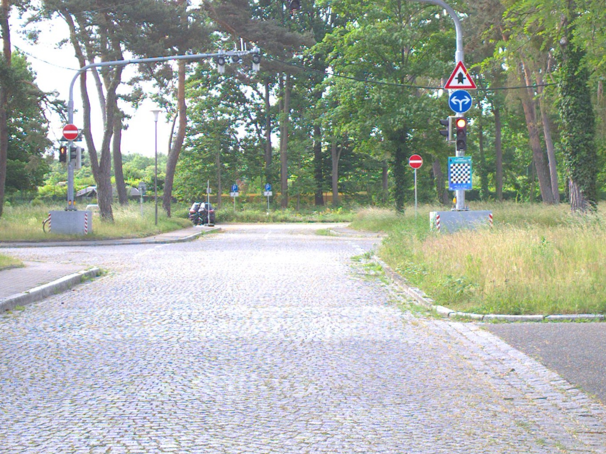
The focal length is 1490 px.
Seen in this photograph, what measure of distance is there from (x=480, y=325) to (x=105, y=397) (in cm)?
845

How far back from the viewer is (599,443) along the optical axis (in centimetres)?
968

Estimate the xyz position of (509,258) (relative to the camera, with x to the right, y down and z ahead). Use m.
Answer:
(3.08, 0.47, 22.26)

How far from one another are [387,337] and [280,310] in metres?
3.83

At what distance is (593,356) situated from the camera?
1428 centimetres

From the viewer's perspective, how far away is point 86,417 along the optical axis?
33.7ft

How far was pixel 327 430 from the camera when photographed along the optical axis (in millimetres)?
9818

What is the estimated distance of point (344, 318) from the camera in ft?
61.2

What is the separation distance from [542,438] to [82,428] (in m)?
3.01

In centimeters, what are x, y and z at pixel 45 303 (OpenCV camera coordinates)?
(-390, 115, 2263)

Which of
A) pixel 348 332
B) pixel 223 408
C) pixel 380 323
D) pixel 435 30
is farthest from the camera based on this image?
pixel 435 30

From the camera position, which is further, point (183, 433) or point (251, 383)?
point (251, 383)

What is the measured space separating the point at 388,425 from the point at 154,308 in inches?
441

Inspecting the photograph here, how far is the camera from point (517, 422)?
34.6 ft

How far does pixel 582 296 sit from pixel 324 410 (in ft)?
30.4

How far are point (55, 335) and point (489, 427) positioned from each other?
7.50m

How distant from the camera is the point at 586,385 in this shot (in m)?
12.2

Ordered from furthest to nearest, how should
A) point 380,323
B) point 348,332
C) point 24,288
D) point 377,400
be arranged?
point 24,288, point 380,323, point 348,332, point 377,400

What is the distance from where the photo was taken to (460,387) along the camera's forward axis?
12263 millimetres

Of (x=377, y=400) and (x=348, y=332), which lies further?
(x=348, y=332)

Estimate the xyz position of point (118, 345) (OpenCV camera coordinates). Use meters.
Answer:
(-1.90, 1.21, 15.35)

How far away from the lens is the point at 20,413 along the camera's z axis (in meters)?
10.6
